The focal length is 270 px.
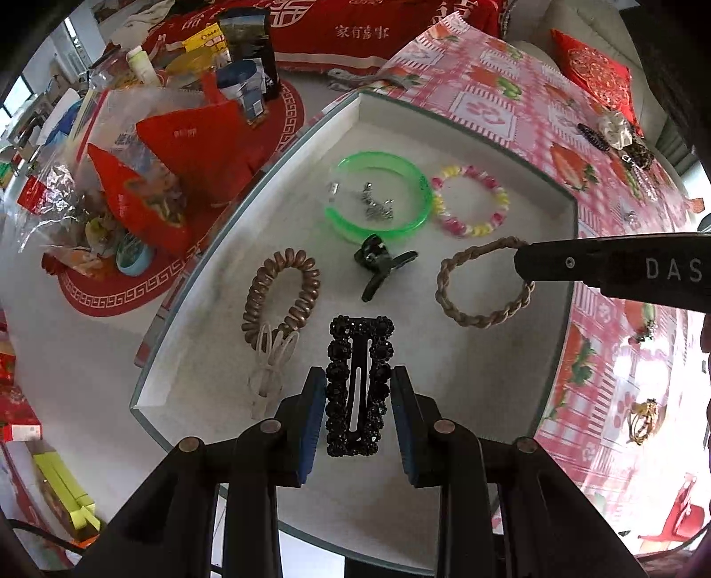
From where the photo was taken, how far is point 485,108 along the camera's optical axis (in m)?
0.236

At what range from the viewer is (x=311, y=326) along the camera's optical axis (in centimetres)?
16.0

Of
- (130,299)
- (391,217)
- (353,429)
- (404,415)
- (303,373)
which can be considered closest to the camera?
(404,415)

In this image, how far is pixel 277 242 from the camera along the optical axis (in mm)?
174

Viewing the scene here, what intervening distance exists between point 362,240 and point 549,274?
0.363 feet

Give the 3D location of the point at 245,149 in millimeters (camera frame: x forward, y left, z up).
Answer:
(356, 179, 243)

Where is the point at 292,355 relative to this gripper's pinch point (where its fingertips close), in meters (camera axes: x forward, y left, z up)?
(0.024, 0.038, 0.005)

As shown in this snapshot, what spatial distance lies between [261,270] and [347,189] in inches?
3.47

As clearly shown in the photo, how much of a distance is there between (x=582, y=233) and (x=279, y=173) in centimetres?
27.7

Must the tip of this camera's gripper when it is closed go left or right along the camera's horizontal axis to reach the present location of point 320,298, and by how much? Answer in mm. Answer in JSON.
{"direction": "left", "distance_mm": 23}

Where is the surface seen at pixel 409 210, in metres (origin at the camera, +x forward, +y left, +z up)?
(0.181, -0.036, 0.065)

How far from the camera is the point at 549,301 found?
0.538 feet

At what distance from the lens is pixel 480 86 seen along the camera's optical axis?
25.2 cm

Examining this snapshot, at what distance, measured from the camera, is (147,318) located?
368mm

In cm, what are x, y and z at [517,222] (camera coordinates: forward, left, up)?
(18.7, -12.8, 6.6)

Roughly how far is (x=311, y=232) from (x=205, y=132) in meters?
0.249

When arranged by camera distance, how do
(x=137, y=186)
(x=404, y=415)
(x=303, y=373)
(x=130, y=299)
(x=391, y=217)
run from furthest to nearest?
(x=130, y=299) → (x=137, y=186) → (x=391, y=217) → (x=303, y=373) → (x=404, y=415)

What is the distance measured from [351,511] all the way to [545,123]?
1.502 ft

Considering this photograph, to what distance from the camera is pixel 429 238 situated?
177 millimetres

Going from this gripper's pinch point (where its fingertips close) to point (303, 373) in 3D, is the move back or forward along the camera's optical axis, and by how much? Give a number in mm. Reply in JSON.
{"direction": "forward", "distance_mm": 22}

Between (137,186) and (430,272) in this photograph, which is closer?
(430,272)

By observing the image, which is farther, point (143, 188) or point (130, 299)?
point (130, 299)

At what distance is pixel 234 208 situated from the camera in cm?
14.5

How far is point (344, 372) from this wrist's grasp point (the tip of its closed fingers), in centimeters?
2.0

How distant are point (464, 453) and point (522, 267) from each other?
0.102 meters

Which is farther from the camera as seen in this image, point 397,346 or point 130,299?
point 130,299

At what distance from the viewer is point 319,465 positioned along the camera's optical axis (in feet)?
0.456
